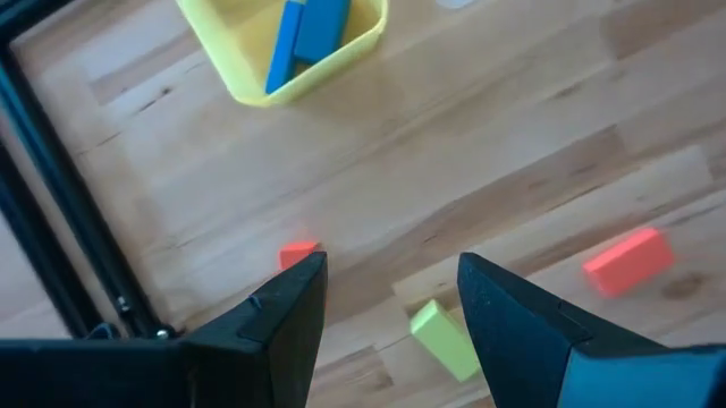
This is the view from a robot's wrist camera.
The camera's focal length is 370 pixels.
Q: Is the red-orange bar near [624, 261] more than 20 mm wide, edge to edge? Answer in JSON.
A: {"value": true}
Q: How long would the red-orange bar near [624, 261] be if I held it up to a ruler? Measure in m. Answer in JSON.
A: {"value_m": 0.065}
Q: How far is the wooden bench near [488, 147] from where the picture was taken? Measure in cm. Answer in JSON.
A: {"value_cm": 31.1}
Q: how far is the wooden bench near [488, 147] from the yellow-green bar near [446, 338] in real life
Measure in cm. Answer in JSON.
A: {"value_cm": 16.6}
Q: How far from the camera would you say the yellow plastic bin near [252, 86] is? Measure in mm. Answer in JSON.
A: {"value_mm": 320}
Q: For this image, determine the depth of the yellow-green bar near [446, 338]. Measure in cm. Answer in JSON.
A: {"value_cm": 31.3}
